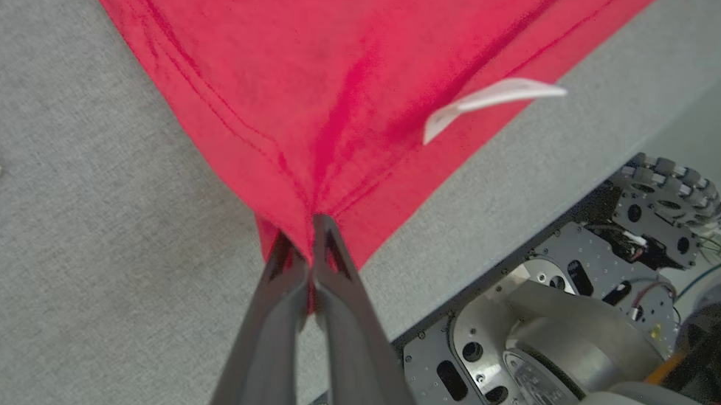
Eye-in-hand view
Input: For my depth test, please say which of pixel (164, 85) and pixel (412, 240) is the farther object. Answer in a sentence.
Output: Between pixel (164, 85) and pixel (412, 240), the object deeper in the scene is pixel (412, 240).
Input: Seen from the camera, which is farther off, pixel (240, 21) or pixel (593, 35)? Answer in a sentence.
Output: Given pixel (240, 21) and pixel (593, 35), the farther one from the lens is pixel (593, 35).
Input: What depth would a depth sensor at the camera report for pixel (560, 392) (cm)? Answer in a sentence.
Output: The photo places pixel (560, 392) at a depth of 38.9 centimetres.
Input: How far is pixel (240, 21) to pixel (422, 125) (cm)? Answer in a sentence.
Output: Going straight from pixel (240, 21) to pixel (422, 125) covers 10.4 centimetres.
